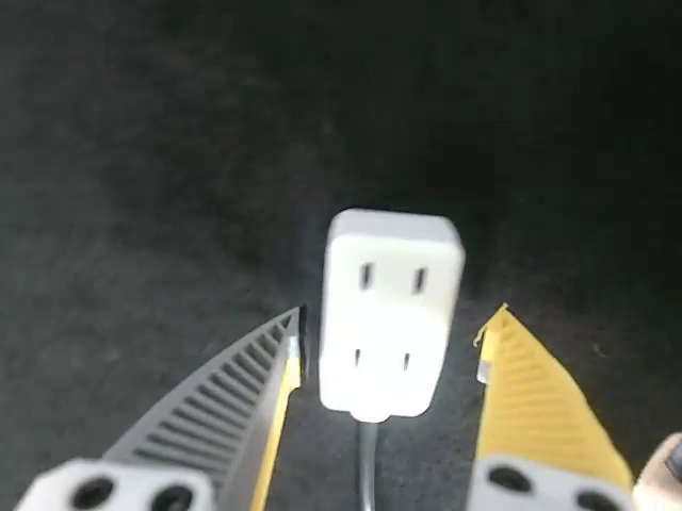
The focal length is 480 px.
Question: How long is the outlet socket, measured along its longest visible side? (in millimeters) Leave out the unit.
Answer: 57

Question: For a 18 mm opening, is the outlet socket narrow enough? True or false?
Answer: False.

